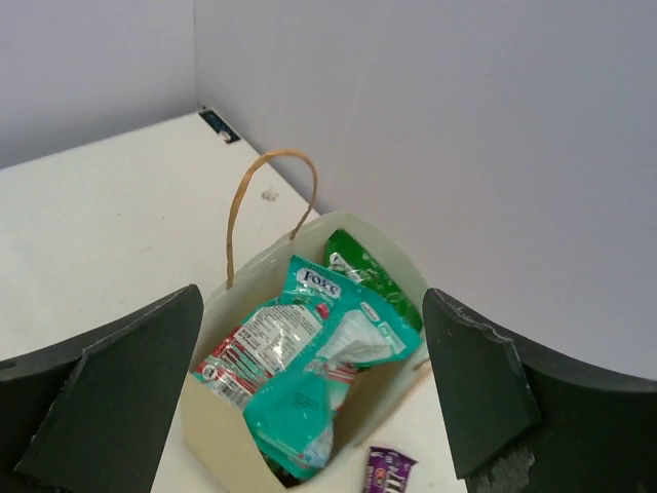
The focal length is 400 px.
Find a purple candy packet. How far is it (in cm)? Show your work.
Position in the image: (388, 466)
Endpoints: (367, 468), (407, 476)
Span in pixels = sqrt((407 - 367)^2 + (476 - 468)^2) = 41 px
True span ≈ 5.0 cm
Distance = focal length * true span / span in pixels = 400 * 5.0 / 41 = 48.8 cm
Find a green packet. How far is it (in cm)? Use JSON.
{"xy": [347, 257], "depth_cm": 40.5}
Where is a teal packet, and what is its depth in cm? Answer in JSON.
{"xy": [288, 416], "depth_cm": 31.4}
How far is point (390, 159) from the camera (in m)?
0.57
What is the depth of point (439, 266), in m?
0.60
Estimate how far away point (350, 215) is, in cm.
38.9
